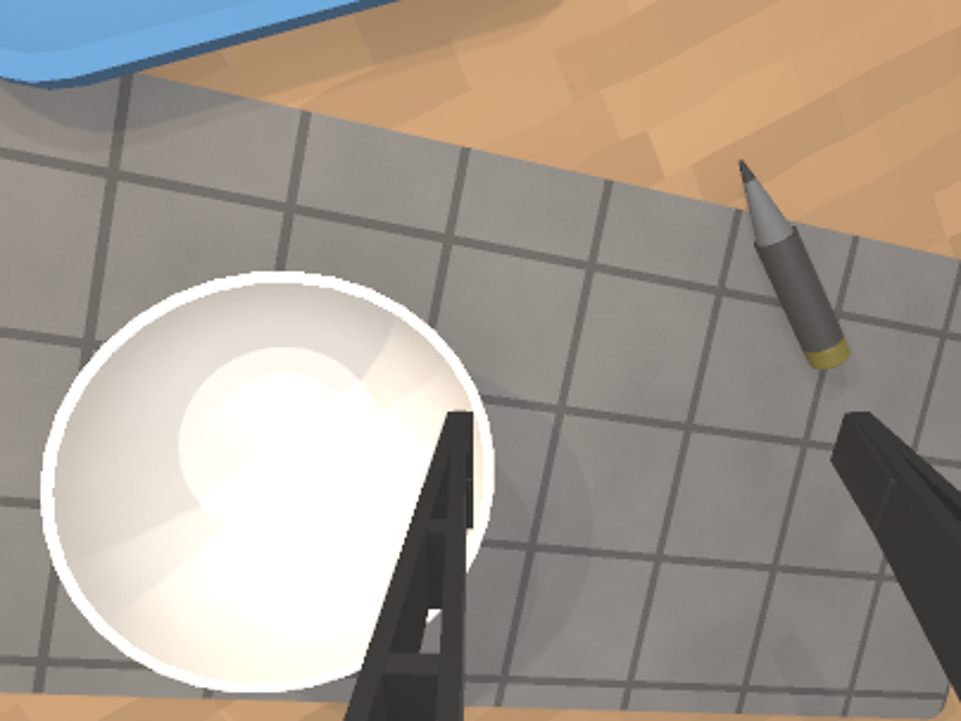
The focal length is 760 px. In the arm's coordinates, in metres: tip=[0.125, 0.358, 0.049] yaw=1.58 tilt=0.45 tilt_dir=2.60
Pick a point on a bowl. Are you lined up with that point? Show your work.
Bowl: at (253, 477)
Spot straight below the gripper: (463, 312)
Gap right in the image ≈ -0.074 m
Gap up in the image ≈ -0.053 m
Image right, in the arm's axes = (cos(yaw), sin(yaw)) = (cos(1.58), sin(1.58)) = (-0.009, 1.000)
Image up, in the arm's axes = (-sin(yaw), cos(yaw)) = (-1.000, -0.009)
Move = gap right · image right + gap up · image up = -0.074 · (-0.009, 1.000) + (-0.053) · (-1.000, -0.009) = (0.054, -0.074) m
Target = tip + move = (0.125, 0.358) + (0.054, -0.074) = (0.179, 0.284) m
Distance to move = √(0.054² + (-0.074)²) = 0.092 m
Lined up (within 0.02 m)? 0.092 ≥ 0.02, so no
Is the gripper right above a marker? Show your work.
Marker: at (793, 279)
Spot straight below the gripper: (463, 312)
Gap right in the image ≈ 0.122 m
Gap up in the image ≈ 0.010 m
Image right, in the arm's axes = (cos(yaw), sin(yaw)) = (cos(1.58), sin(1.58)) = (-0.009, 1.000)
Image up, in the arm's axes = (-sin(yaw), cos(yaw)) = (-1.000, -0.009)
Move = gap right · image right + gap up · image up = 0.122 · (-0.009, 1.000) + 0.010 · (-1.000, -0.009) = (-0.011, 0.122) m
Target = tip + move = (0.125, 0.358) + (-0.011, 0.122) = (0.114, 0.480) m
Distance to move = √((-0.011)² + 0.122²) = 0.122 m
Lined up (within 0.02 m)? 0.122 ≥ 0.02, so no
